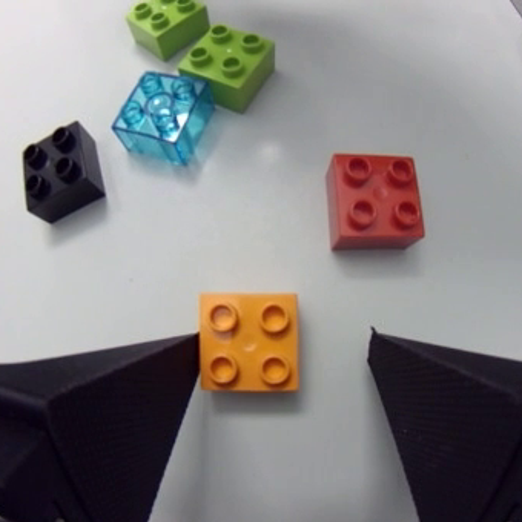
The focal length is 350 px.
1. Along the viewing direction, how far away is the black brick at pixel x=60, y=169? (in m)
0.115 meters.
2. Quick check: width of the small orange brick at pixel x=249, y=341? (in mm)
30 millimeters.
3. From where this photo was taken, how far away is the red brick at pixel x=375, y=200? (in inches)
4.6 inches.
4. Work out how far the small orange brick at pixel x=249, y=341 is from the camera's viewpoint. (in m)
0.105 meters.
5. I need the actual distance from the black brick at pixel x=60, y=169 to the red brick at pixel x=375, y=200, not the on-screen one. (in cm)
12.1 centimeters.
